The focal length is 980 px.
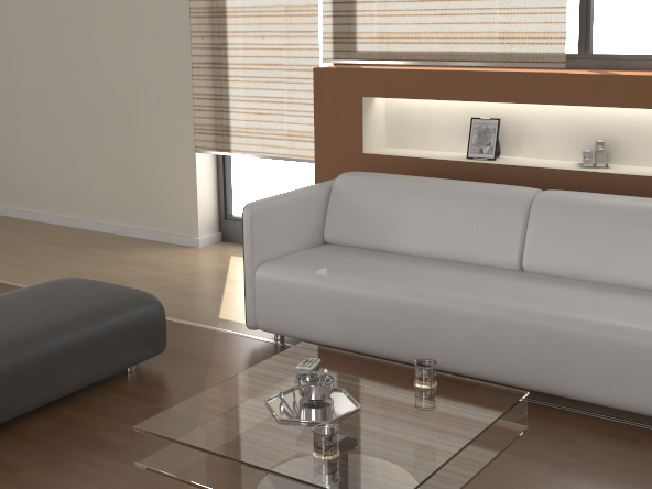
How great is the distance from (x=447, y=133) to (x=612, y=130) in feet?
2.99

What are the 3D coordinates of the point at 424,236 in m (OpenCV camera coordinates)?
(0.46, -0.04, 4.62)

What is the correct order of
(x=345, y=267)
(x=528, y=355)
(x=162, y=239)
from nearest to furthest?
1. (x=528, y=355)
2. (x=345, y=267)
3. (x=162, y=239)

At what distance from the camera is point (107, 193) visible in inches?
268

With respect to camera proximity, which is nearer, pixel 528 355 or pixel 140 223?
pixel 528 355

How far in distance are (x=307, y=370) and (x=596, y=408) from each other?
1.22 m

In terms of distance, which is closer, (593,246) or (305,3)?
(593,246)

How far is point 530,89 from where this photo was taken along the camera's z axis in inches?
190

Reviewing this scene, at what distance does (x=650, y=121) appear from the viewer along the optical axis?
15.7 ft

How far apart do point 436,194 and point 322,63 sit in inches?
63.9

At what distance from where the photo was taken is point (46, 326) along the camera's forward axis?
12.5ft

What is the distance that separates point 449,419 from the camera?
9.95 ft

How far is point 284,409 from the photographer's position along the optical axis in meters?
3.10

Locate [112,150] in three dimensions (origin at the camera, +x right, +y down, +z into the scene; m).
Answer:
(-1.48, -0.65, 6.69)

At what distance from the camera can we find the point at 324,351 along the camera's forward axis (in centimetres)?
361

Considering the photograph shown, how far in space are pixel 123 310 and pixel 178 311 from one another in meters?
1.02

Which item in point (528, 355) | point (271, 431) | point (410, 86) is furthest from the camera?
point (410, 86)

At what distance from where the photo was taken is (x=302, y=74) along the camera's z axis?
18.6ft

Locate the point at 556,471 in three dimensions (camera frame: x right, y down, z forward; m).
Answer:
(0.77, 0.76, 3.34)

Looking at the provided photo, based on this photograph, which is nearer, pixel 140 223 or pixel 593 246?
pixel 593 246

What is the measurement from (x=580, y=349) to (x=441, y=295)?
60 cm

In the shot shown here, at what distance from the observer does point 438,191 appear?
4.63 m

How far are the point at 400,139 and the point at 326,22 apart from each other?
2.59 feet
